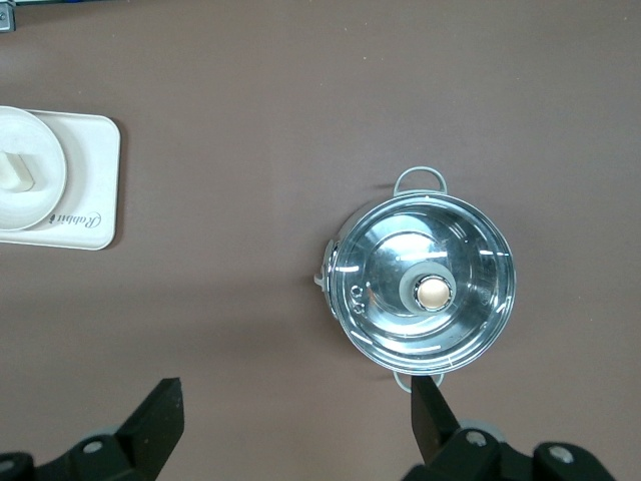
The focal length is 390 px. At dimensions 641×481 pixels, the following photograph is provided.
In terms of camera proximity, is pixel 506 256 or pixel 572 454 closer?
pixel 572 454

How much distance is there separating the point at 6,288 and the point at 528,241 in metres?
0.880

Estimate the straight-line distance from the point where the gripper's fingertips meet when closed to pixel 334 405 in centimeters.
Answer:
53.9

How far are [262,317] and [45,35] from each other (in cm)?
58.2

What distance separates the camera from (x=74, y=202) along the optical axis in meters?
0.639

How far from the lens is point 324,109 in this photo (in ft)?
2.055

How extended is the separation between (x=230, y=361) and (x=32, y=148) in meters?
0.483

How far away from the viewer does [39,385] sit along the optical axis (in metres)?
0.663

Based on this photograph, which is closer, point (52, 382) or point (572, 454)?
point (572, 454)

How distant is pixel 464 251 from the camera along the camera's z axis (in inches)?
22.18

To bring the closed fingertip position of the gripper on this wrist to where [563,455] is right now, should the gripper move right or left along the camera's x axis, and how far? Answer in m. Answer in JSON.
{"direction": "right", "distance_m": 0.069}

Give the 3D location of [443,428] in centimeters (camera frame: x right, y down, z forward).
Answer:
(3.5, 5.5, 11.3)

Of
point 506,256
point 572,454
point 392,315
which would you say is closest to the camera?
point 572,454

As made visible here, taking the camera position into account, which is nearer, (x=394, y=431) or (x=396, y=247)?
(x=396, y=247)

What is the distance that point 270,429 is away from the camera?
66.0 centimetres

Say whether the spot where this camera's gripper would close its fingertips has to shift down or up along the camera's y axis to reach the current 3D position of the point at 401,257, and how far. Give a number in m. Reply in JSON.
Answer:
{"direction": "up", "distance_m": 0.037}

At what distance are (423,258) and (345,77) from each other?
1.029ft

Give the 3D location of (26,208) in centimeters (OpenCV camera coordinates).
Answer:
(-49.5, -5.5, 64.1)

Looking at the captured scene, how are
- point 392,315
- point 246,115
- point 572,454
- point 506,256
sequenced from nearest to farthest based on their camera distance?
1. point 572,454
2. point 506,256
3. point 392,315
4. point 246,115

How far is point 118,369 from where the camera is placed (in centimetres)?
65.9

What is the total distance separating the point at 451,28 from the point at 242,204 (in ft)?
1.439

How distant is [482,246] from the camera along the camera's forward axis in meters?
0.532

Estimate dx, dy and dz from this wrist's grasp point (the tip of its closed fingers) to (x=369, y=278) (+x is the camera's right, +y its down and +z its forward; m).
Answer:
(0.080, -0.006, 0.417)

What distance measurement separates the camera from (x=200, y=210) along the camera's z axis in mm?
640

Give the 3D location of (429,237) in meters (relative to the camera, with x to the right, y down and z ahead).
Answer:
(0.162, -0.006, 0.592)

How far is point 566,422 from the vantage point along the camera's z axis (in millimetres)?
649

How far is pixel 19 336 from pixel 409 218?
0.683m
